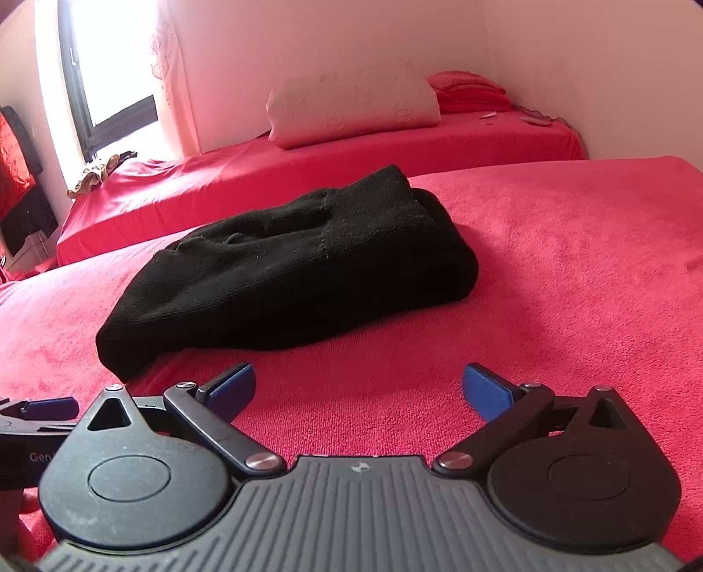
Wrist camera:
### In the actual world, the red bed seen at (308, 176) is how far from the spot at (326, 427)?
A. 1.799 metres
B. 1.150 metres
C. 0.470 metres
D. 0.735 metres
D

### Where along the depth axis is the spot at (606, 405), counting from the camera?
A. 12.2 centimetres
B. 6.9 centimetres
B

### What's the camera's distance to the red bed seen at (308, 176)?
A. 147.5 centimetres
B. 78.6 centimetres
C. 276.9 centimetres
B

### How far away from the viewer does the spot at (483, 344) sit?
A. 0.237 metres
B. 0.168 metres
B

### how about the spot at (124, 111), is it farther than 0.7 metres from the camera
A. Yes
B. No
A

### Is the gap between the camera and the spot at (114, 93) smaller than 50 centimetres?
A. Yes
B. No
B

